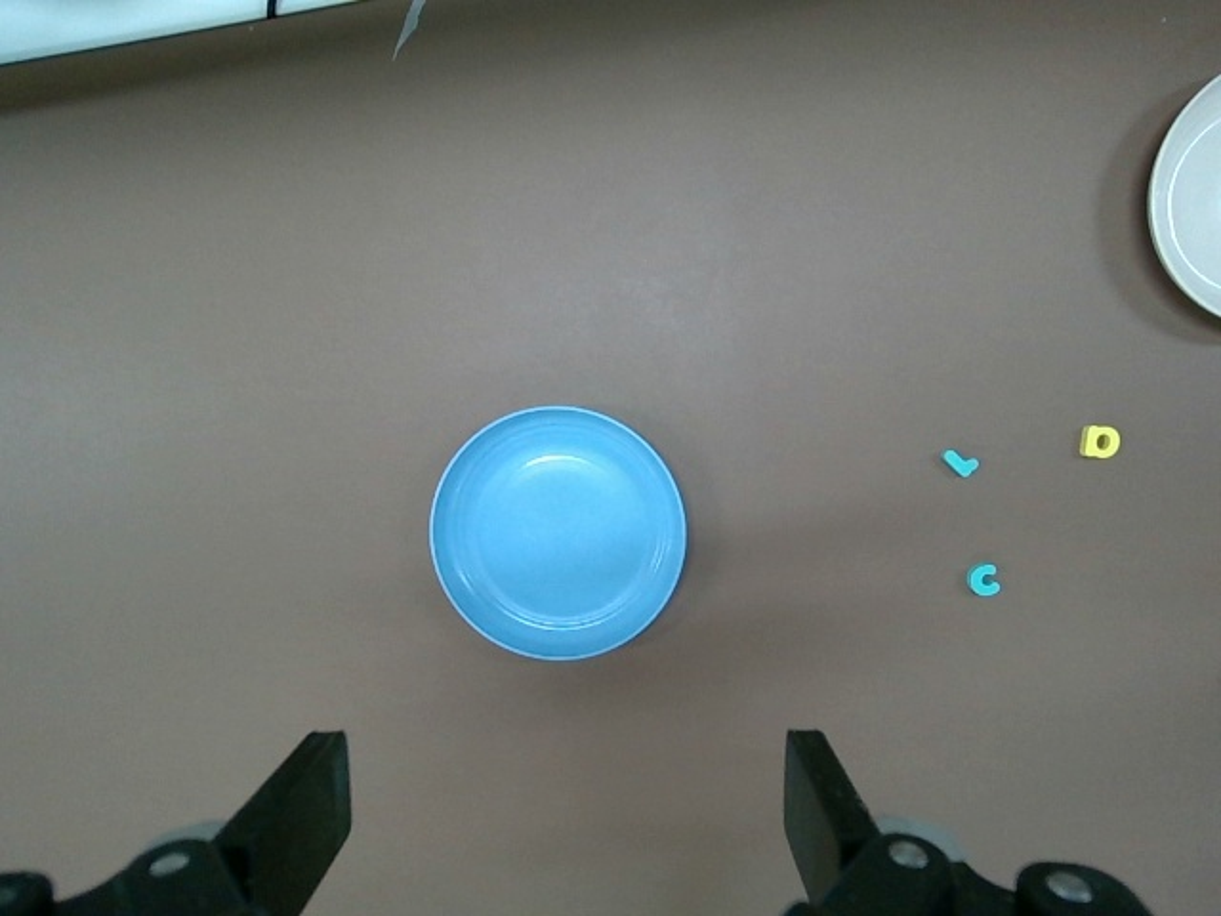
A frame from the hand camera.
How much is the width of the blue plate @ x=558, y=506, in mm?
196 mm, roughly.
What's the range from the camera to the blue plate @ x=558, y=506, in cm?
Depth: 58.4 cm.
